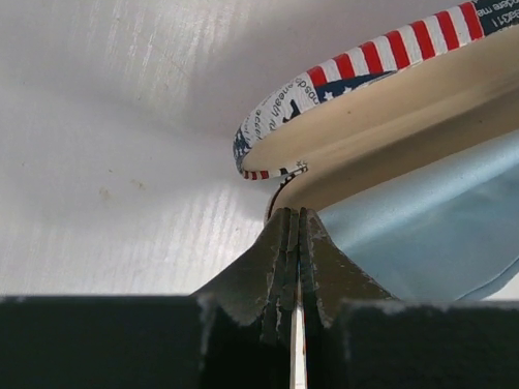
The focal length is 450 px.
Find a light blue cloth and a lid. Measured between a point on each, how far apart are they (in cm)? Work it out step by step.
Light blue cloth: at (441, 232), depth ~ 16.8 cm
Lid: at (338, 128), depth ~ 16.8 cm
Gap in the image plane ~ 5.5 cm
Depth gap = 16.8 - 16.8 = 0.0 cm
Distance = sqrt(gap in the image plane**2 + depth gap**2) = sqrt(5.5**2 + 0.0**2) = 5.5 cm
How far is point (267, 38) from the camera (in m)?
0.151
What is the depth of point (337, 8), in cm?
15.7
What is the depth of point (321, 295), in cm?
7.7
